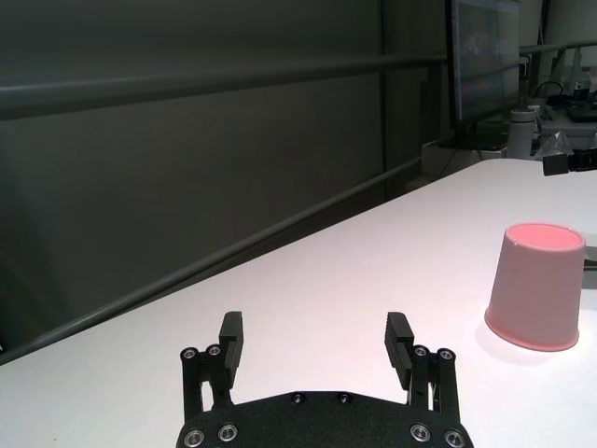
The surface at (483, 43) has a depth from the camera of one hundred twelve centimetres.
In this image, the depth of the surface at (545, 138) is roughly one hundred thirty-six centimetres.
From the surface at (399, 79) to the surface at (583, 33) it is two hundred fifty-four centimetres.
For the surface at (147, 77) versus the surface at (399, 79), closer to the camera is the surface at (147, 77).
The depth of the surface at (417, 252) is forty-five centimetres.
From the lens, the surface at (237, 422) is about ten centimetres away.
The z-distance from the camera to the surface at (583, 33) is two hundred ninety-one centimetres.
